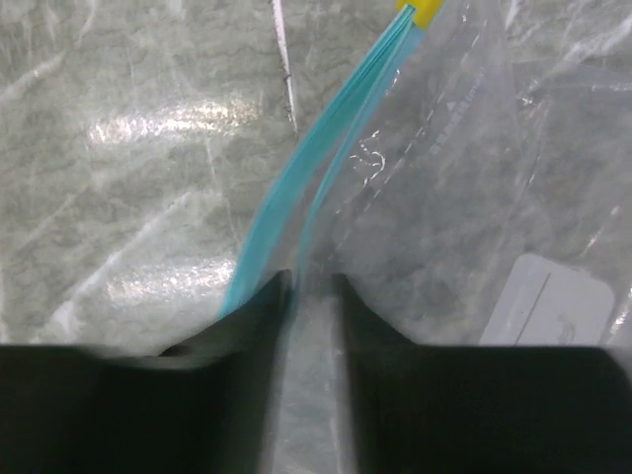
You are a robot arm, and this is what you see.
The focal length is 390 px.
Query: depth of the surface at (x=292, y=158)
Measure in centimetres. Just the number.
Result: 16.1
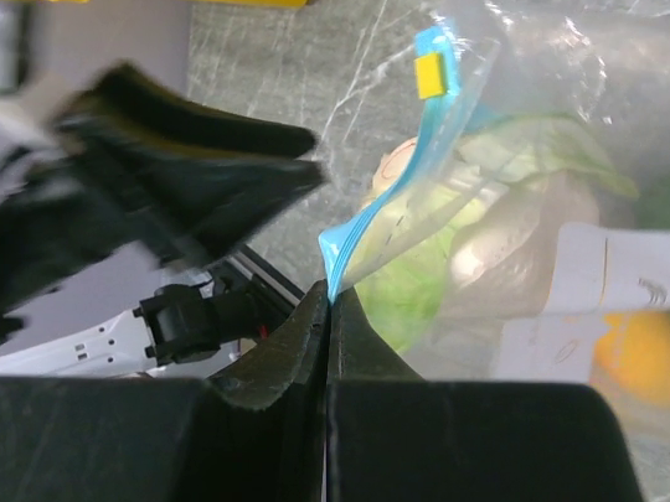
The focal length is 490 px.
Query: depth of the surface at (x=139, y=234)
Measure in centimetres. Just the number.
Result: 25.4
